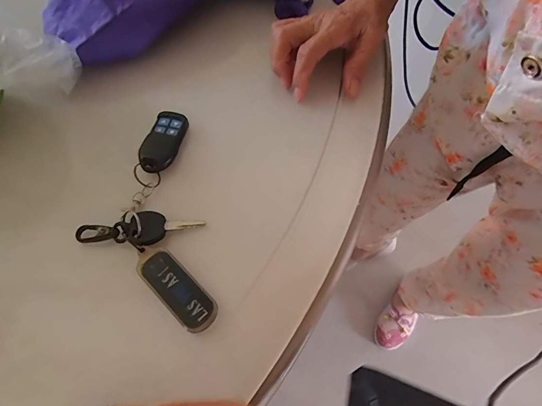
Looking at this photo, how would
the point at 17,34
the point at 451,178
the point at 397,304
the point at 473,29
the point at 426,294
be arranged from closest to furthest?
the point at 17,34
the point at 473,29
the point at 451,178
the point at 426,294
the point at 397,304

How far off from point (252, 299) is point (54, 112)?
0.28 metres

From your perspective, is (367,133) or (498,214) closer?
(367,133)

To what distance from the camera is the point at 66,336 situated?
247 mm

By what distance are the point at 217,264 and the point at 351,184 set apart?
0.14 metres

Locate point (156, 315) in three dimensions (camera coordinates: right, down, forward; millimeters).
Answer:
(-83, 81, 249)

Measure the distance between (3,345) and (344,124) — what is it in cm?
33.3

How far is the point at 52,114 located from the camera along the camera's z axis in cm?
34.3

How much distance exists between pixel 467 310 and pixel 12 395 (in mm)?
677

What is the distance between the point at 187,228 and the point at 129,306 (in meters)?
0.07

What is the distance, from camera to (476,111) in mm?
444

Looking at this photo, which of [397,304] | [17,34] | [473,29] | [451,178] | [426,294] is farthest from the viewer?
[397,304]

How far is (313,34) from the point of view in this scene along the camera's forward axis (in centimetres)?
34.2

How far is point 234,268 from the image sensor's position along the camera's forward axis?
26.6 cm

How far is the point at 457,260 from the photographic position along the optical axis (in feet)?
2.17

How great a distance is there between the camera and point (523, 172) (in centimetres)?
42.6

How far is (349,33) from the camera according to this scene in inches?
13.27

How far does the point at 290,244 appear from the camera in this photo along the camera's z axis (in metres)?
0.28

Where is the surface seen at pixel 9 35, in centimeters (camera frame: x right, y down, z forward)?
(-22.0, -14.1, 28.6)

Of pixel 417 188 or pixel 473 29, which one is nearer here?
pixel 473 29

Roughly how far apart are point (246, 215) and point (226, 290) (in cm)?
6.6

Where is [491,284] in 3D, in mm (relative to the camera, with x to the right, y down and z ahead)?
(352, 130, 572)
